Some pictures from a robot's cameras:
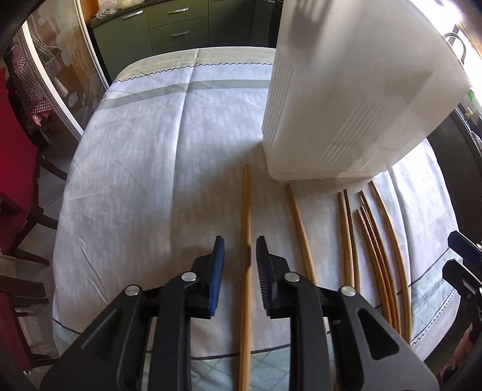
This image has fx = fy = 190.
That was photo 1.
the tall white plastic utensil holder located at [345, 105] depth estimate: 0.071 m
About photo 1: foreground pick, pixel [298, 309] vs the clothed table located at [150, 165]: pixel [298, 309]
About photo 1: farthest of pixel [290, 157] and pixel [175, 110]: pixel [175, 110]
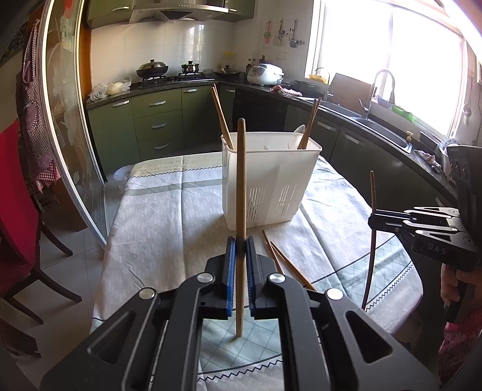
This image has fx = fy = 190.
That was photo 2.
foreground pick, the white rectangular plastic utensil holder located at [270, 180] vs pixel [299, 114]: the white rectangular plastic utensil holder located at [270, 180]
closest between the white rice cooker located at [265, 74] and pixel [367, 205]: pixel [367, 205]
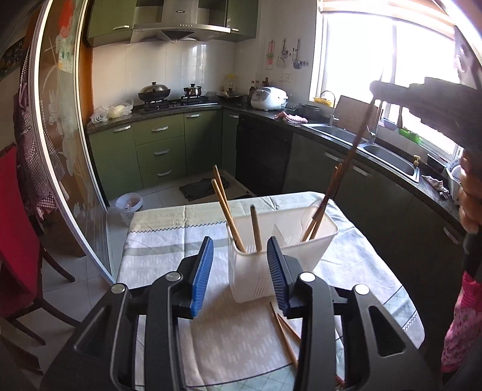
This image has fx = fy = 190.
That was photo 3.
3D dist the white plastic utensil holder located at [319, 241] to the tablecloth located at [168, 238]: 0.319 m
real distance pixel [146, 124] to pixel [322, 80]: 1.609 m
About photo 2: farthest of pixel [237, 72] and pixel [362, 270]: pixel [237, 72]
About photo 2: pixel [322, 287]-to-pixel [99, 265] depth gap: 0.620 m
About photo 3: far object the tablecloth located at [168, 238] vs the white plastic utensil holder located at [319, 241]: the tablecloth
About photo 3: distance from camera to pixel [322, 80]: 1.342 m
